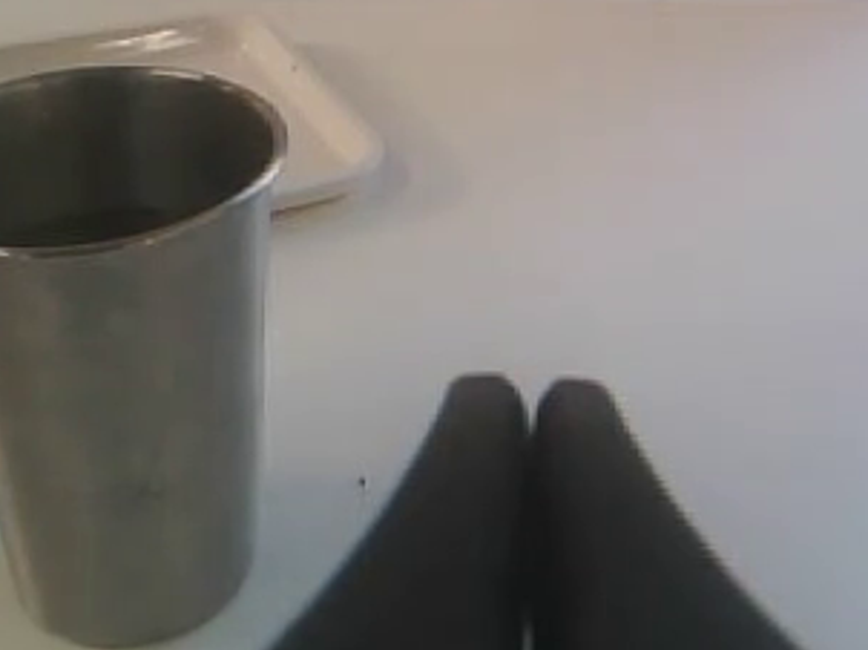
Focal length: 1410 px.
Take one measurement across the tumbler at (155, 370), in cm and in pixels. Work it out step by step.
Physical size ≈ 14.0 cm
Endpoints: (44, 75), (237, 589)
Size in pixels = √((237 − 44)² + (589 − 75)²) = 549 px
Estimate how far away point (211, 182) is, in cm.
35.9
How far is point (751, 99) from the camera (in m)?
0.641
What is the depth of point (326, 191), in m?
0.549
